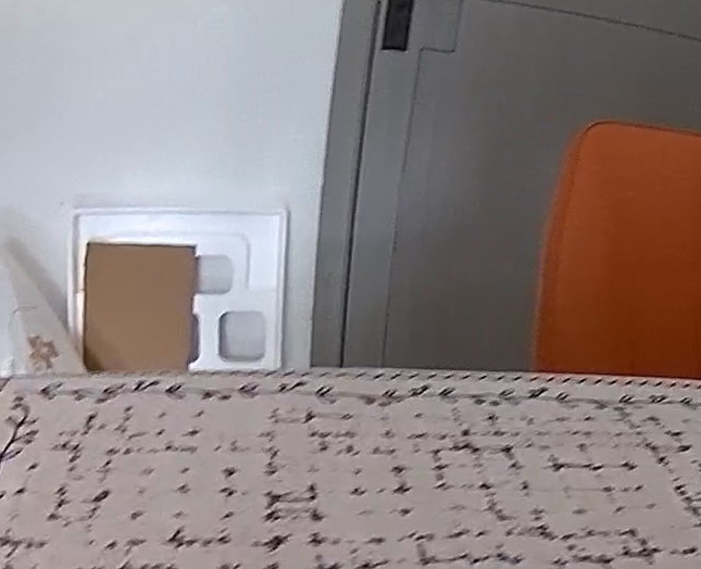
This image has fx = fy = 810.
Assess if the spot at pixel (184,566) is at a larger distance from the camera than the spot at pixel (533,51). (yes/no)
No.
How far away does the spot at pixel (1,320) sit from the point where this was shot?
1.52 metres.
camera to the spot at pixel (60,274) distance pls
1.73 metres.
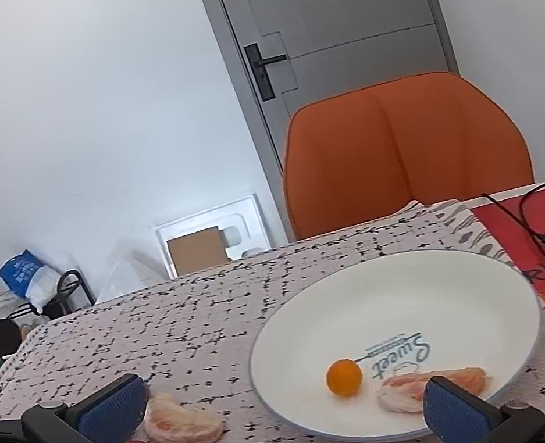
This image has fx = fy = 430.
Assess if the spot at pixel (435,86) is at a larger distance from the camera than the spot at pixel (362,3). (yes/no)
No.
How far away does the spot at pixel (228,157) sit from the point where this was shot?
1.80 metres.
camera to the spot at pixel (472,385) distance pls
0.22 metres.
